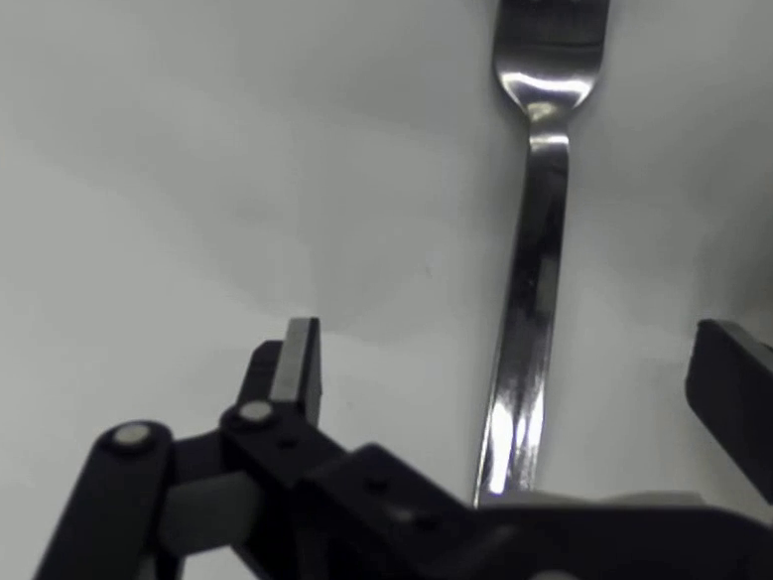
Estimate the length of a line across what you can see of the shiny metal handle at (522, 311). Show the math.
Real span ≈ 1.2 cm
Edge pixels: (504, 309), (553, 317)
Apparent span = √((553 - 504)² + (317 - 309)²) = 50 px
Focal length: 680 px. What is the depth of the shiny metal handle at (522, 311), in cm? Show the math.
Depth = focal length × real span / apparent span = 680 × 1.2 / 50 = 16.3 cm
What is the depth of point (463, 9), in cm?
15.7
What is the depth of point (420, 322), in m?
0.171
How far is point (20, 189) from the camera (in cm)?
16.7
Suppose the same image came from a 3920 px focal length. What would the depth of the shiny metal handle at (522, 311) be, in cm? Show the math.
Depth = focal length × real span / apparent span = 3920 × 1.2 / 50 = 94.1 cm
